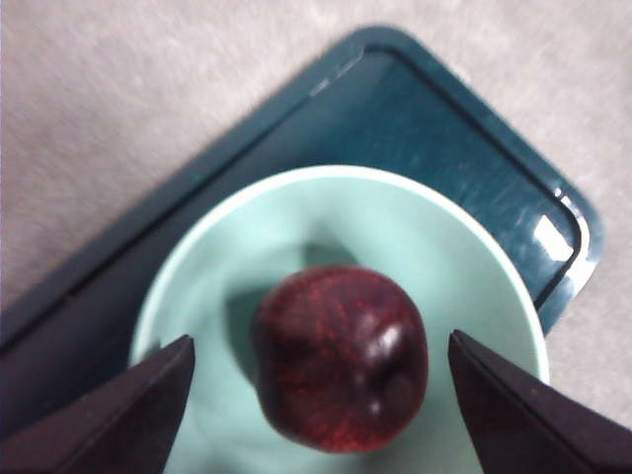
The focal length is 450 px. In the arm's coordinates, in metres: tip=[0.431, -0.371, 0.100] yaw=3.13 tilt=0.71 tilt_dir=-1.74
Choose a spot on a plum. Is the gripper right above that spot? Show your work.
Plum: at (342, 358)
Spot straight below the gripper: (327, 345)
Gap right in the image ≈ 0.003 m
Gap up in the image ≈ -0.004 m
Image right, in the arm's axes = (cos(yaw), sin(yaw)) = (cos(3.13), sin(3.13)) = (-1.000, 0.012)
Image up, in the arm's axes = (-sin(yaw), cos(yaw)) = (-0.012, -1.000)
Move = gap right * image right + gap up * image up = 0.003 * (-1.000, 0.012) + (-0.004) * (-0.012, -1.000) = (-0.003, 0.004) m
Goal = tip + move = (0.431, -0.371) + (-0.003, 0.004) = (0.428, -0.367) m
Distance to move = sqrt((-0.003)^2 + 0.004^2) = 0.005 m
Lined up (within 0.02 m)? 0.005 < 0.02, so yes
